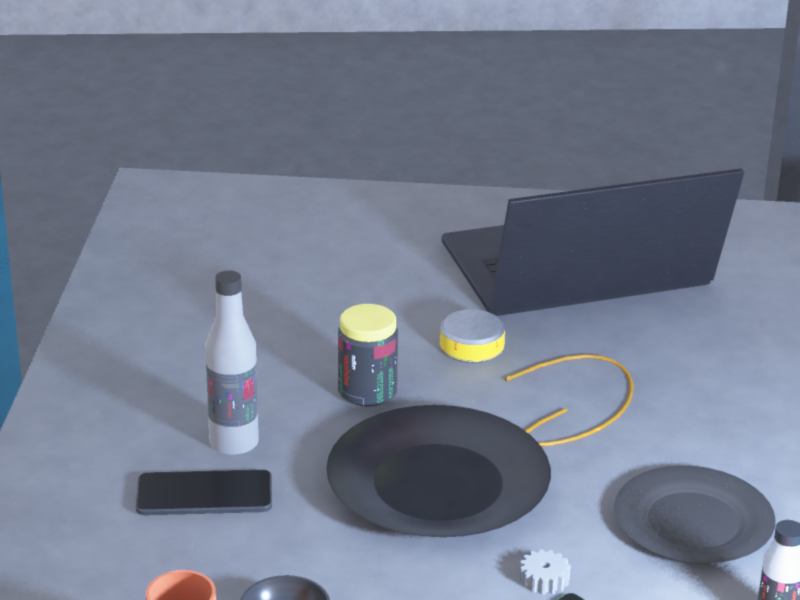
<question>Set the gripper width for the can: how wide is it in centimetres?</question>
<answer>About 8 cm across.</answer>
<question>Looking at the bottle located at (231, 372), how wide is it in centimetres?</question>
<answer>Approximately 6 cm.</answer>
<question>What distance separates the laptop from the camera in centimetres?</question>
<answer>Its depth is about 257 cm.</answer>
